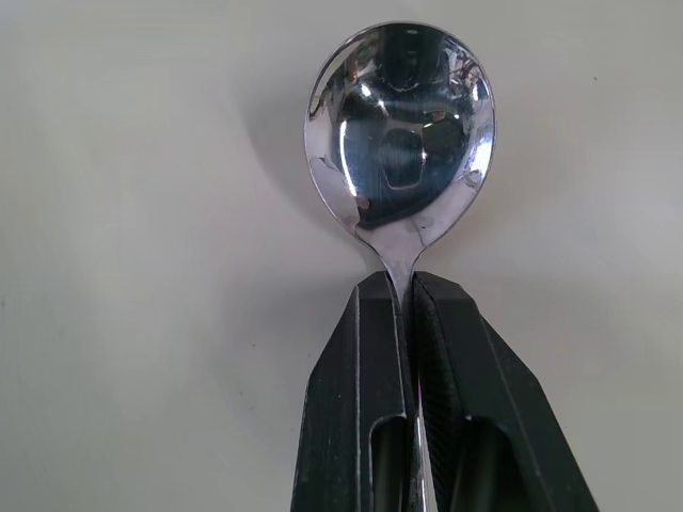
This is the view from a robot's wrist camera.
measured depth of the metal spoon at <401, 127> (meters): 0.097
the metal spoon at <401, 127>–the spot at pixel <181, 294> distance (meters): 0.069
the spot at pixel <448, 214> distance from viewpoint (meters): 0.098
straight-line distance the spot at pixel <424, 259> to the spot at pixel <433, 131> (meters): 0.033
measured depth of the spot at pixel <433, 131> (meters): 0.097
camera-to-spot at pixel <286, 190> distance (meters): 0.116
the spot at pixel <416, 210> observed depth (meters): 0.098
